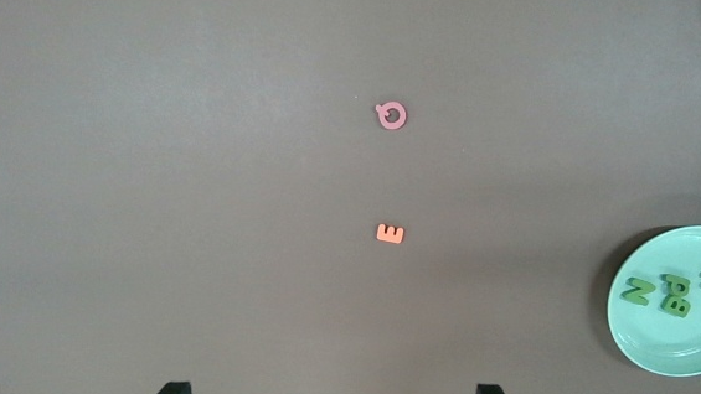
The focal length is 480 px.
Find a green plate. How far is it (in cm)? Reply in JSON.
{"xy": [684, 293], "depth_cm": 60.8}
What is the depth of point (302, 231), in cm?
62.3
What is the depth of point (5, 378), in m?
0.687
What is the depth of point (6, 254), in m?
0.647
